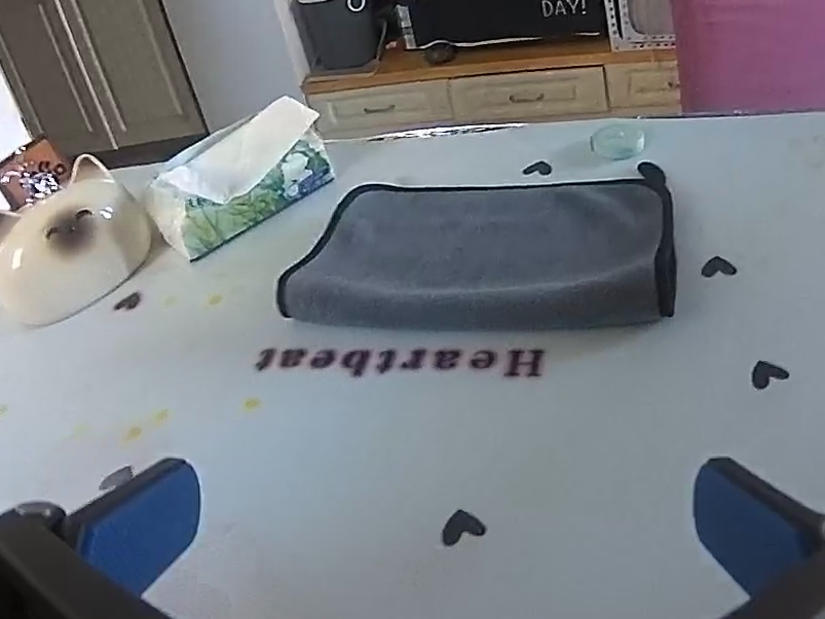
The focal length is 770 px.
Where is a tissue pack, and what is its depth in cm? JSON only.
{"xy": [239, 177], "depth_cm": 71.9}
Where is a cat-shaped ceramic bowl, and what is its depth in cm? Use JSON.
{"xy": [74, 246], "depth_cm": 66.4}
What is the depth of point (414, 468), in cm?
46.4
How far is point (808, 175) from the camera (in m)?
0.63
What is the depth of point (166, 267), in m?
0.72
